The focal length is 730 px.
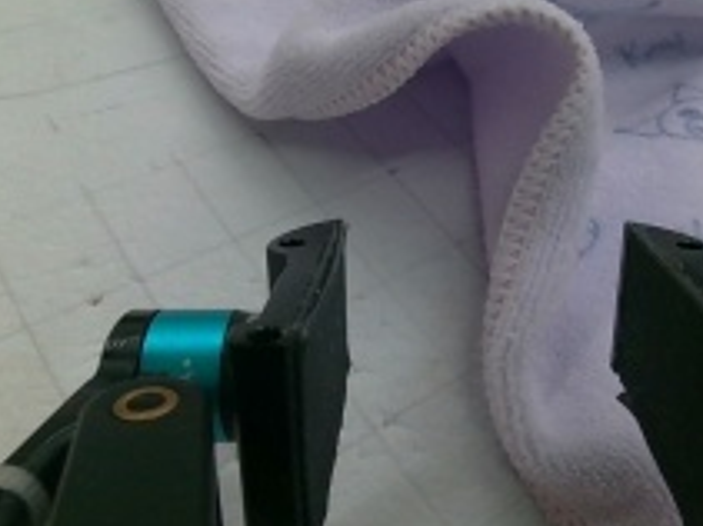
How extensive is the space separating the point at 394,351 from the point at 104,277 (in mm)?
55

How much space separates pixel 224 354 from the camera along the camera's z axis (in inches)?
3.06

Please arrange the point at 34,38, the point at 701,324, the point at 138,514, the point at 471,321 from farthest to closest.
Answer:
the point at 34,38, the point at 471,321, the point at 701,324, the point at 138,514

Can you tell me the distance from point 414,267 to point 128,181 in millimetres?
61

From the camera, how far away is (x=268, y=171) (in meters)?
0.158

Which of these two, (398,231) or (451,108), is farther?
(451,108)

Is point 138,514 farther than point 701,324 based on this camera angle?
No

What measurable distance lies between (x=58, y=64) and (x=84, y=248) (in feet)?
0.180

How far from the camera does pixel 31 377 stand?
0.123m

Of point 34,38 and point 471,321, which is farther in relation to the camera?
point 34,38

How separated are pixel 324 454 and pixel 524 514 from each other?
0.170 feet

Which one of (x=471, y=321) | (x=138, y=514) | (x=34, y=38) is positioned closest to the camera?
(x=138, y=514)

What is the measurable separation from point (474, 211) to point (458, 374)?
0.043 metres

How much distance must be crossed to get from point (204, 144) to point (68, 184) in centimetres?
2.9

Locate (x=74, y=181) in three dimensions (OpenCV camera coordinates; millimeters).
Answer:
(-55, -16, 149)

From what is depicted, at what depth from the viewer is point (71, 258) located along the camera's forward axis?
5.44 inches

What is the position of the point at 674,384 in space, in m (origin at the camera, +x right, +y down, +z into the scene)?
(0.038, 0.014, 0.083)

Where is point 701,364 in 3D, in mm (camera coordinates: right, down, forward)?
(39, 11, 77)

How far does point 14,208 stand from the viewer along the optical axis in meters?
0.144

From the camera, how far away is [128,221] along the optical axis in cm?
14.5

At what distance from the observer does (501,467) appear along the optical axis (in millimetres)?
119

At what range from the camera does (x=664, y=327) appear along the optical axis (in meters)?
0.087

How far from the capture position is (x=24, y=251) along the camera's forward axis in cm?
13.8
